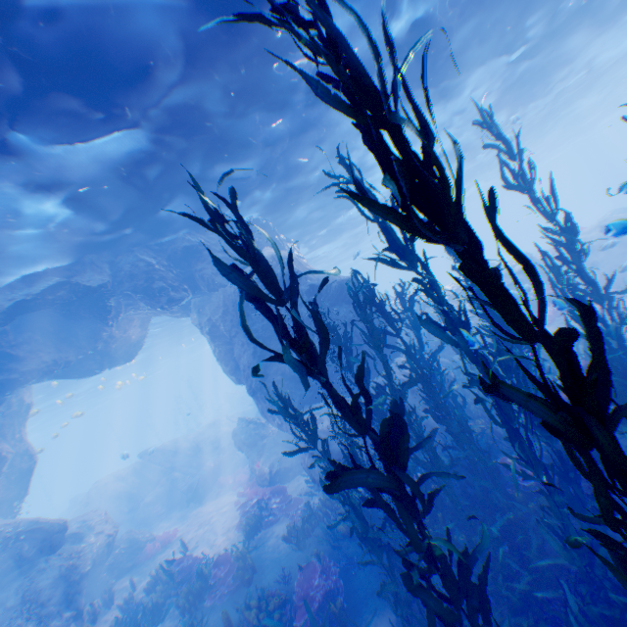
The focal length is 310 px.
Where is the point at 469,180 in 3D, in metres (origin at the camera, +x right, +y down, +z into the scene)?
(18.80, -15.97, 37.72)

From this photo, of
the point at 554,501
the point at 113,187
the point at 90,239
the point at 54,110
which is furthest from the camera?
the point at 90,239

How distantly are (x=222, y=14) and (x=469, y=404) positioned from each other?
13024 mm

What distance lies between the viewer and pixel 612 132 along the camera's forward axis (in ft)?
233

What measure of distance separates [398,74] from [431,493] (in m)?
3.73

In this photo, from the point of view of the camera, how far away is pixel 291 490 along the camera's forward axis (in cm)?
1454

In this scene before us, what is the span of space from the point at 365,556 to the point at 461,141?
24851 millimetres

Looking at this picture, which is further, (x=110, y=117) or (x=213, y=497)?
(x=213, y=497)

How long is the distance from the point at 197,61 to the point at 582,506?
12.3 meters

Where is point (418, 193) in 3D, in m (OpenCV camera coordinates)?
(0.70, -0.80, 2.09)

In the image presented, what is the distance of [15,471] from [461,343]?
2098 cm

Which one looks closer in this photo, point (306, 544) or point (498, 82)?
point (306, 544)

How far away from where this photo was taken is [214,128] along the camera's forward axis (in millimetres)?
9250

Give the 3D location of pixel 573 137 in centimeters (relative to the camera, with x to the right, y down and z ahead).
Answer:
(3941, -2664, 4750)

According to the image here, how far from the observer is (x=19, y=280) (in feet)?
37.1

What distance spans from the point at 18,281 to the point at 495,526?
16.1m

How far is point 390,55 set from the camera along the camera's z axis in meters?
2.06

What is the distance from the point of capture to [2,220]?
852cm

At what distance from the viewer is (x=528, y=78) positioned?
693 inches

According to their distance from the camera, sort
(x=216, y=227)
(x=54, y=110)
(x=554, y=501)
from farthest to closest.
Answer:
(x=54, y=110) → (x=554, y=501) → (x=216, y=227)

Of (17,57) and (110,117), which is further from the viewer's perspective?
(110,117)

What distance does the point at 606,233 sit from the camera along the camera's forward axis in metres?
5.19

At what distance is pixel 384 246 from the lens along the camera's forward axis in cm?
5575
